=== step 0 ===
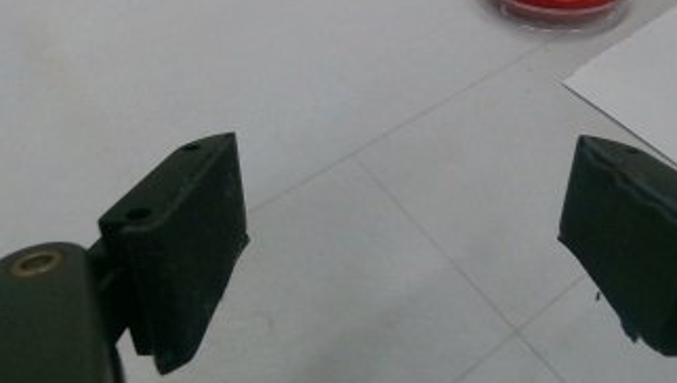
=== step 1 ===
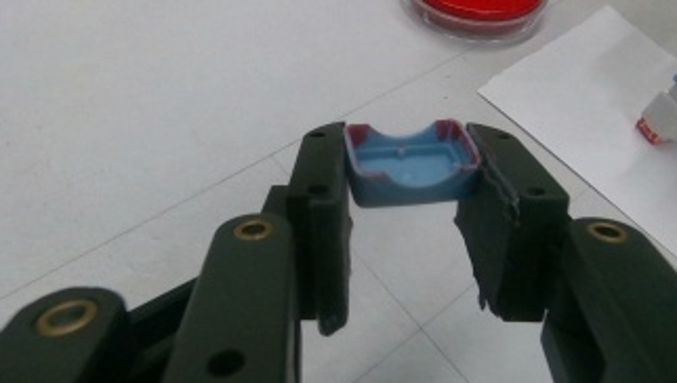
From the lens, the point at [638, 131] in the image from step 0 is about 17.8 cm away.
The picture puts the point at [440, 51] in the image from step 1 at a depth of 23.1 cm.
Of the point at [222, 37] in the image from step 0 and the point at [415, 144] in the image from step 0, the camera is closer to the point at [415, 144] in the image from step 0.
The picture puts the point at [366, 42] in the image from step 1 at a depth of 23.5 cm.
